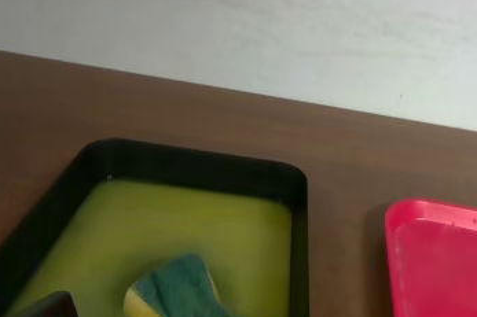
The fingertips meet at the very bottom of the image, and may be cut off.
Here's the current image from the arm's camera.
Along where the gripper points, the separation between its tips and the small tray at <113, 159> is 27.3 centimetres.
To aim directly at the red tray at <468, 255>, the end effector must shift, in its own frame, down.
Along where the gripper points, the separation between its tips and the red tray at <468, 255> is 24.0 centimetres.
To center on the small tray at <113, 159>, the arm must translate left.
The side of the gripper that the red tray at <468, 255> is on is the right.
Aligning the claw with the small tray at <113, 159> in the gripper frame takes 16.3 centimetres to the left and 10.0 centimetres down.
